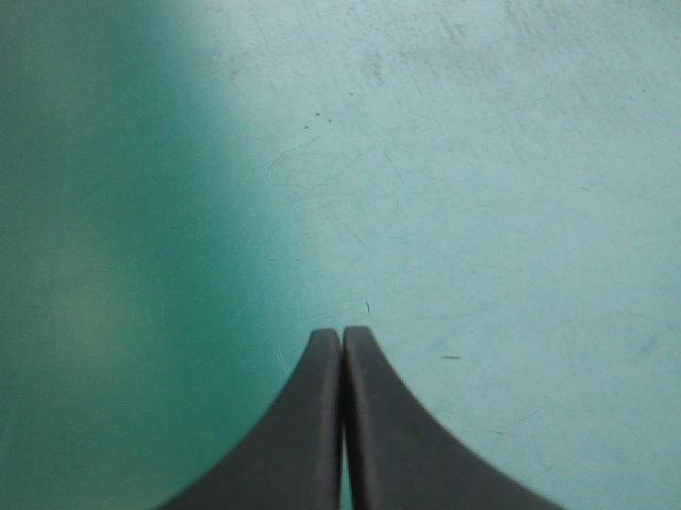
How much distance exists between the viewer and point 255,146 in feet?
1.18

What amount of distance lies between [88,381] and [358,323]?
0.15 meters

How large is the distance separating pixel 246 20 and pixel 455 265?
0.27 meters

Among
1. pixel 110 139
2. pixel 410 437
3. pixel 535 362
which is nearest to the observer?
pixel 410 437

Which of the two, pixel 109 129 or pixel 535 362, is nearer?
pixel 535 362

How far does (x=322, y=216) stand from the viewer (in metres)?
0.33

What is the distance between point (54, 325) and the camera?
0.994ft

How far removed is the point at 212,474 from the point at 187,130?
333mm

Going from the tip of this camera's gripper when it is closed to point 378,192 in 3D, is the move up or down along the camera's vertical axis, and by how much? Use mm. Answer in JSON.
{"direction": "up", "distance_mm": 54}

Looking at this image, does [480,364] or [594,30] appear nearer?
[480,364]

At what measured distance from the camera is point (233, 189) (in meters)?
0.34

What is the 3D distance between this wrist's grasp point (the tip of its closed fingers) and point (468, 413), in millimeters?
166

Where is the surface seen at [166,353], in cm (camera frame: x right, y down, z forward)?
(-9.3, 6.8, 28.9)

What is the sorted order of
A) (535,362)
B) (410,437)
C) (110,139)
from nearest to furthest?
(410,437)
(535,362)
(110,139)

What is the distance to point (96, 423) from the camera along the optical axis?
10.76 inches

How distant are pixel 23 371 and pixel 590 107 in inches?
14.86

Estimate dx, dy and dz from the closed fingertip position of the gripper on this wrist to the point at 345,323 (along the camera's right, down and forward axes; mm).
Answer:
(3, 21, 169)

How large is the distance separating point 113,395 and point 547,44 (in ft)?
1.20

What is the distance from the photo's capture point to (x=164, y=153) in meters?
0.36

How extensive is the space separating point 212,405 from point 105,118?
22.8 centimetres

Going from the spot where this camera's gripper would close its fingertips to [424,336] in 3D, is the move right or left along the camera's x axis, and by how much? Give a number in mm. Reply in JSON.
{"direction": "right", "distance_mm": 45}

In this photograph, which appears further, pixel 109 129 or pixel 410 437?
pixel 109 129

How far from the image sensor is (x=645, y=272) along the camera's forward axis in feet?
0.95

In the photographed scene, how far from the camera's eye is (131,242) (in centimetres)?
32.7

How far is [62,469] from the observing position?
0.26 meters

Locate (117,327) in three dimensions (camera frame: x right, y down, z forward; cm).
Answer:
(-12.3, 5.6, 29.9)

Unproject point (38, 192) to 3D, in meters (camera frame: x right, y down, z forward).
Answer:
(-0.198, -0.024, 0.353)
